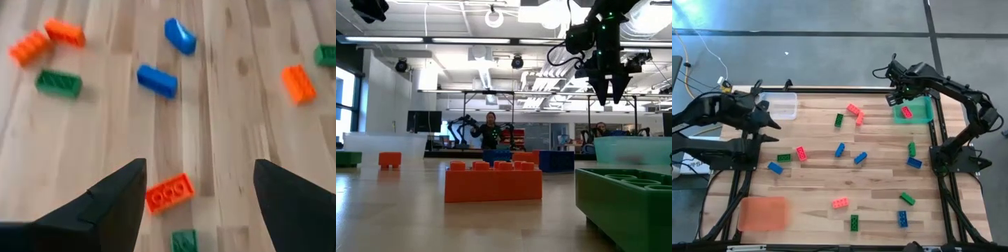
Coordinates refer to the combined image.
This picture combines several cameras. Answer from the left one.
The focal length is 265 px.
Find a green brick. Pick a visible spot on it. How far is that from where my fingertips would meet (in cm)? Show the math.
Where the fingertips would meet: at (205, 172), depth ≈ 11.0 cm
Green brick: at (184, 248), depth ≈ 32.3 cm
Forward = object depth − fingertip depth = 32.3 − 11.0 = 21.3 cm
Right of the fingertips ≈ -0.6 cm
Down from the fingertips ≈ 13.0 cm
Total distance = √(forward² + right² + down²) = √(21.3² + (-0.6)² + 13.0²) = 25.0 cm
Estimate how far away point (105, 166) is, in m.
0.38
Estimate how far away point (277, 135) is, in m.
0.42
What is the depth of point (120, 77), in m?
0.45
